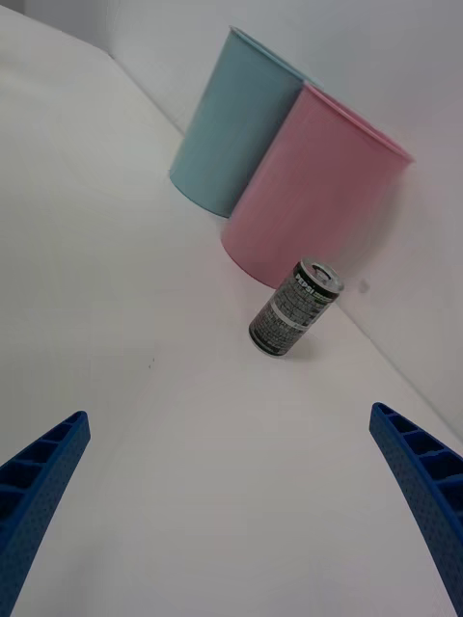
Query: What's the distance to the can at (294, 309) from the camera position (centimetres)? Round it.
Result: Seen from the camera, the can at (294, 309) lies at a depth of 38 cm.
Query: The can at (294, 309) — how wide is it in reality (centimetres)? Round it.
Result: For the can at (294, 309), the width is 5 cm.
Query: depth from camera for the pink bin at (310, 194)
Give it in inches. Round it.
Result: Along the camera's viewing axis, the pink bin at (310, 194) is 17 in out.
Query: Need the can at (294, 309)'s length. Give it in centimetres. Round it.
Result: At full length, the can at (294, 309) measures close to 11 cm.
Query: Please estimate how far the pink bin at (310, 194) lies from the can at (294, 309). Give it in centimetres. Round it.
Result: The distance from the pink bin at (310, 194) to the can at (294, 309) is 16 cm.
